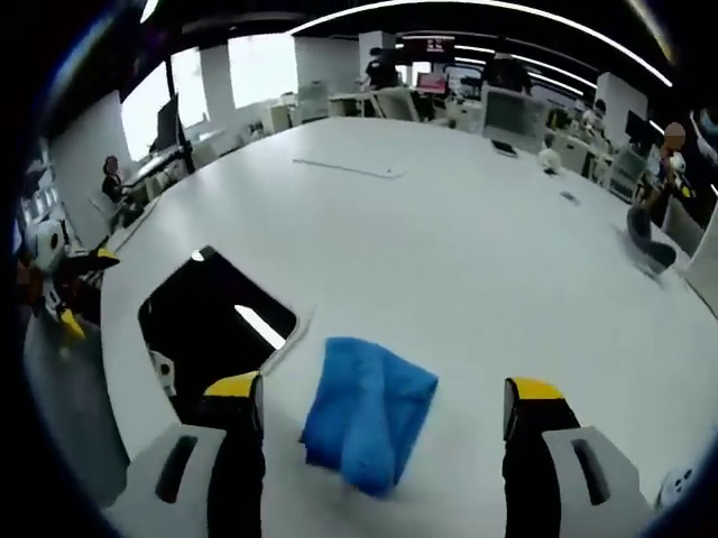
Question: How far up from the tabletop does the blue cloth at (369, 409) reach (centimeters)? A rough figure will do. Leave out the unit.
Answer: 4

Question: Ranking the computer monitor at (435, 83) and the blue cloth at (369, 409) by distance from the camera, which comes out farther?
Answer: computer monitor

